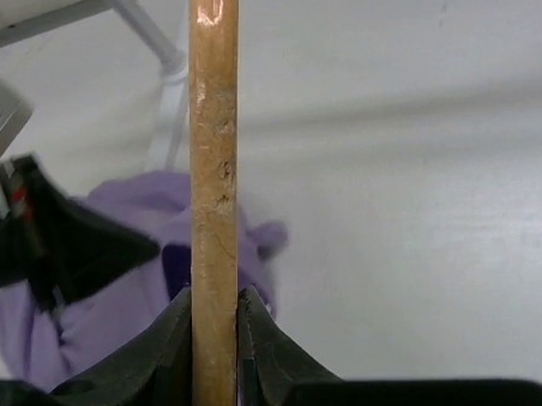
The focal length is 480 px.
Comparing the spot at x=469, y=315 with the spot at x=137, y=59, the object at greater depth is the spot at x=137, y=59.
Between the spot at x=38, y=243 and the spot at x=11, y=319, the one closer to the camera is the spot at x=38, y=243.
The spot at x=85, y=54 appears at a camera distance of 712 millimetres.
